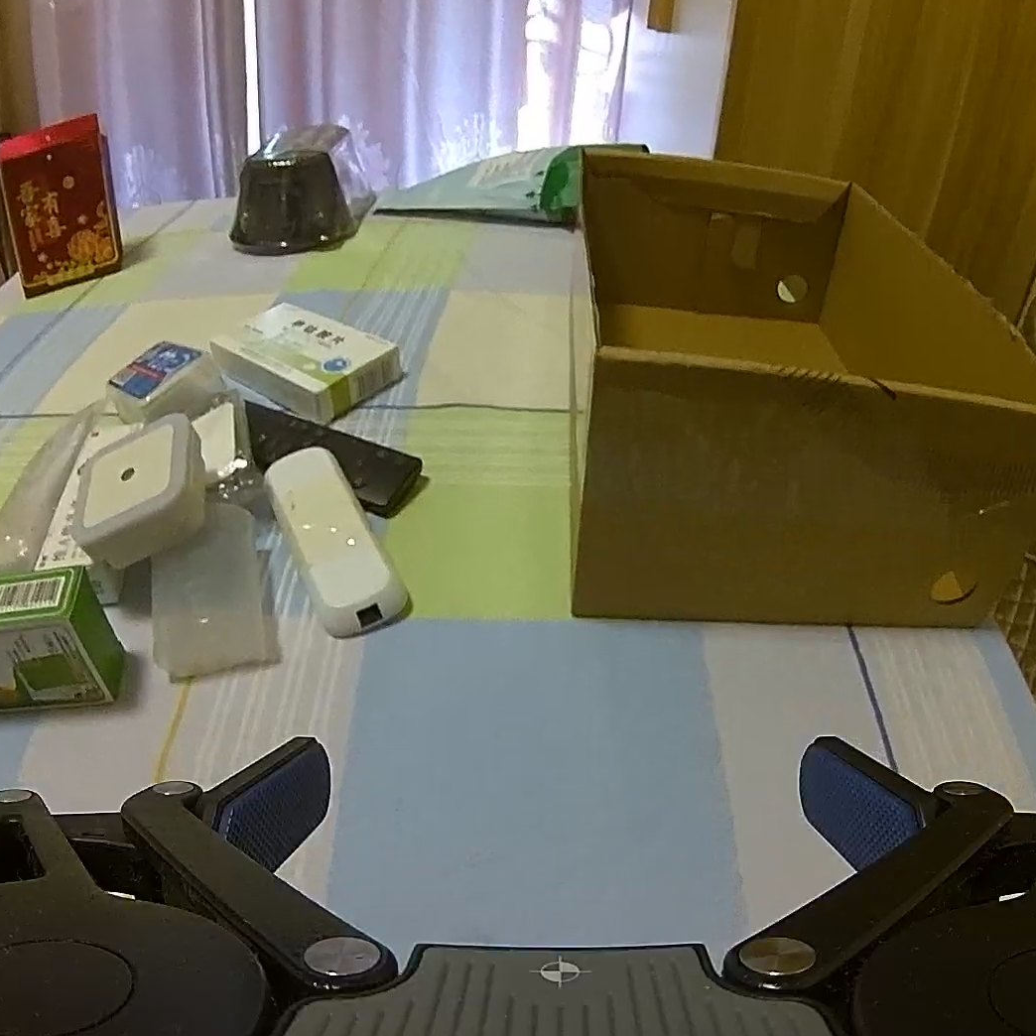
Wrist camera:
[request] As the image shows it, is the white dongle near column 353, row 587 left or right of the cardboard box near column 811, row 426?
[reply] left
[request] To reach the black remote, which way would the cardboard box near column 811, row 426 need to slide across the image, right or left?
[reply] left
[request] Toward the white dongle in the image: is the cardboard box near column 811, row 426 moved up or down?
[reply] down
